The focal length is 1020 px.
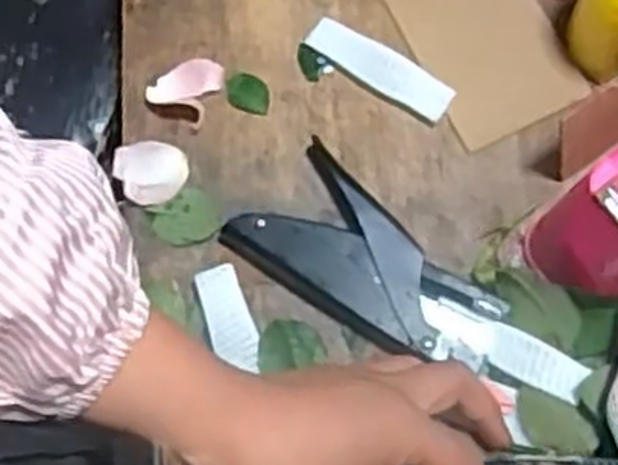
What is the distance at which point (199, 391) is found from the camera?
42.6 cm

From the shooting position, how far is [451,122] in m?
0.572

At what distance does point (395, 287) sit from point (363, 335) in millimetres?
32

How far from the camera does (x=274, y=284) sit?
0.560 metres

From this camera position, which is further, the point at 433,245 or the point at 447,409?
the point at 433,245

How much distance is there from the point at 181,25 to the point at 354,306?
0.200 meters

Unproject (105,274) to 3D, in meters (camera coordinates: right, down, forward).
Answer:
(-0.078, 0.016, 0.395)

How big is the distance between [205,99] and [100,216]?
20.1 cm

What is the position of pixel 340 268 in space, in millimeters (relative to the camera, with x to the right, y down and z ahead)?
(17, 19, 540)

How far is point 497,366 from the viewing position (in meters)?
0.538

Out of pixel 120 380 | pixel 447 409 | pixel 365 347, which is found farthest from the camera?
pixel 365 347

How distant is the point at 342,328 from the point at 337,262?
0.039 m

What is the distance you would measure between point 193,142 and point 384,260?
13.6 cm

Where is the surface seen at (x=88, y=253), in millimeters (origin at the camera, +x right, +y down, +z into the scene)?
(-84, 8, 391)

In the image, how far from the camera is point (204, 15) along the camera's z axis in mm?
600

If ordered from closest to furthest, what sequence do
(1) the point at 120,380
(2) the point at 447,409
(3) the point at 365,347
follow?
(1) the point at 120,380, (2) the point at 447,409, (3) the point at 365,347

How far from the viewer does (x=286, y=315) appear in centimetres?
55.8

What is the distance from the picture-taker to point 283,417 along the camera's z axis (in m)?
0.439

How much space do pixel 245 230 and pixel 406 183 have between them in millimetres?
95

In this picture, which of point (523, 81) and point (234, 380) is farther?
point (523, 81)

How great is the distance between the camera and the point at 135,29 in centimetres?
60.4

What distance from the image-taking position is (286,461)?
1.426 ft

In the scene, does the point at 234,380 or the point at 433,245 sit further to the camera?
the point at 433,245
